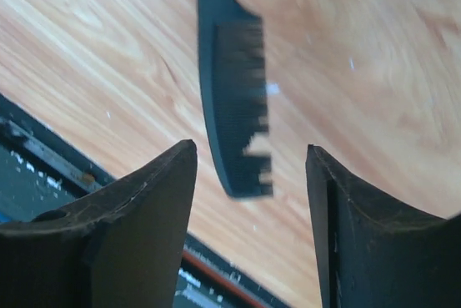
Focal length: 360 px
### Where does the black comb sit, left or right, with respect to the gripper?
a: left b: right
a: left

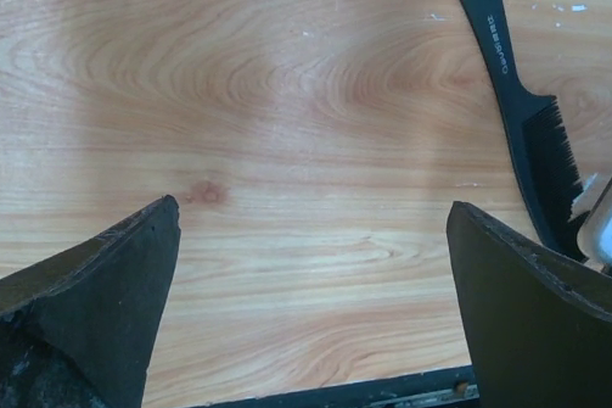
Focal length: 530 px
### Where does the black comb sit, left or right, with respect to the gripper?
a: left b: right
b: right

